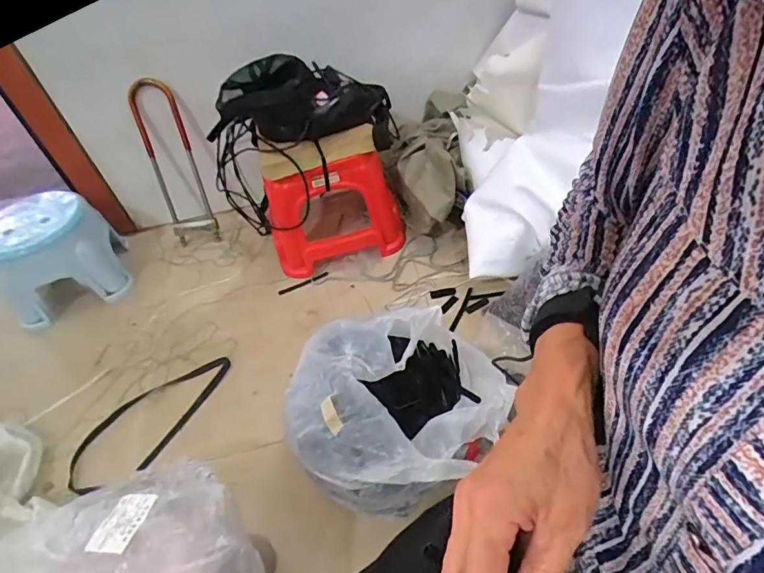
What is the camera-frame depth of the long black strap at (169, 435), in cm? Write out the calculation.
Edges: (70, 492), (223, 357)
Actual span parallel to the image plane ≈ 38.6 cm
Span in pixels = √((223 − 70)² + (492 − 357)²) = 204 px
Focal length ≈ 470 px
Depth = focal length × actual span ÷ span in pixels = 470 × 38.6 ÷ 204 = 88.9 cm
